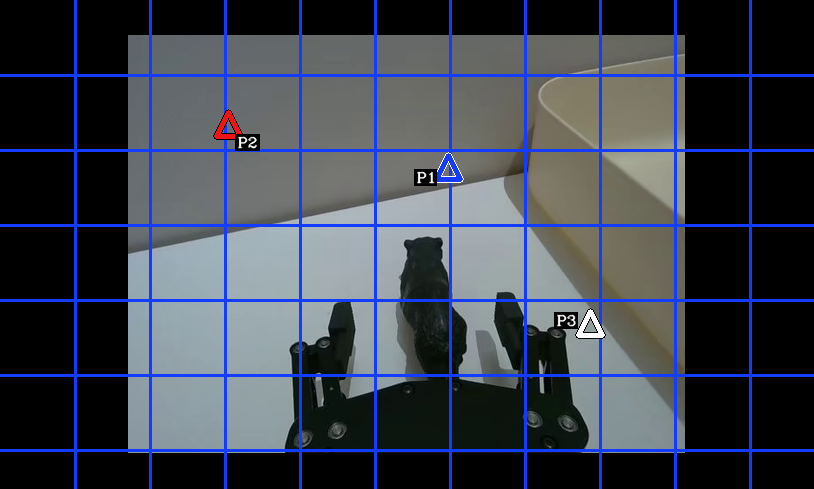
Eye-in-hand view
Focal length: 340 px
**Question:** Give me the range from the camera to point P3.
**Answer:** 20.5 centimeters.

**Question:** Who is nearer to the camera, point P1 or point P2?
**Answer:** Point P2.

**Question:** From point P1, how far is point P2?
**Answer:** 16.6 centimeters.

